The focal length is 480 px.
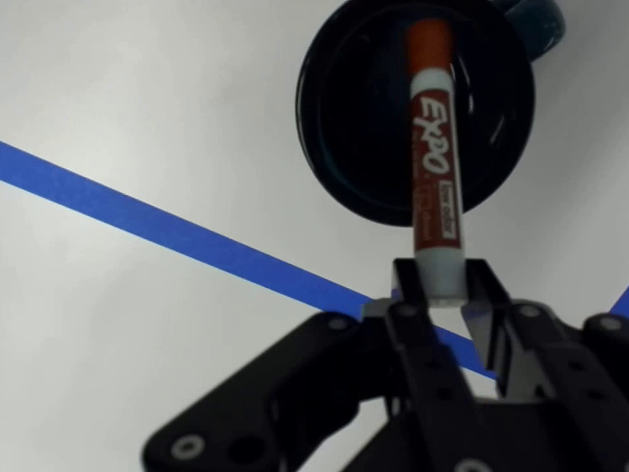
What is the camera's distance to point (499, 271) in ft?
1.088

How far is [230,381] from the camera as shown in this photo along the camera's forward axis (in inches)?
3.95

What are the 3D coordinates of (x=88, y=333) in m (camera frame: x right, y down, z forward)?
(-0.154, 0.067, 0.342)

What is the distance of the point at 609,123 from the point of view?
0.952 ft

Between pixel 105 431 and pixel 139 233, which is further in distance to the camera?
pixel 105 431

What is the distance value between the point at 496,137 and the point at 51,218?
0.863ft

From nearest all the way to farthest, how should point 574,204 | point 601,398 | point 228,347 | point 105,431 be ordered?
point 601,398 → point 574,204 → point 228,347 → point 105,431

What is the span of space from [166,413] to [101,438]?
2.15 inches

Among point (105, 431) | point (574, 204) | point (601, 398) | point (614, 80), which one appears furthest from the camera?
point (105, 431)

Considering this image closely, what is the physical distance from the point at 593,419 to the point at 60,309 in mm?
335

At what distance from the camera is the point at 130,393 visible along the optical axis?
36.4 cm

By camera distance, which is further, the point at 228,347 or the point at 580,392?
the point at 228,347

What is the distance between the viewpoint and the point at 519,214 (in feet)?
1.030

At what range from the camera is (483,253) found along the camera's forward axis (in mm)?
325

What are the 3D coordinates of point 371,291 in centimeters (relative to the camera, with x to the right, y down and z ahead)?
(4.0, 3.9, 33.5)

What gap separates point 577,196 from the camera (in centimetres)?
31.0

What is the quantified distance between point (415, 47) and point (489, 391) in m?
0.283

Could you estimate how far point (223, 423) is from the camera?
88 millimetres

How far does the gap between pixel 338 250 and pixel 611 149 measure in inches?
7.43

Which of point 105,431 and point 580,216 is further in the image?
point 105,431

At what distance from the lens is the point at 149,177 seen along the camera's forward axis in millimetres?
298

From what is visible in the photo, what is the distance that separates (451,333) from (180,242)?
20.3cm

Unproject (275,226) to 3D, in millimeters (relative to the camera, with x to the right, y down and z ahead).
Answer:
(-25, -6, 313)
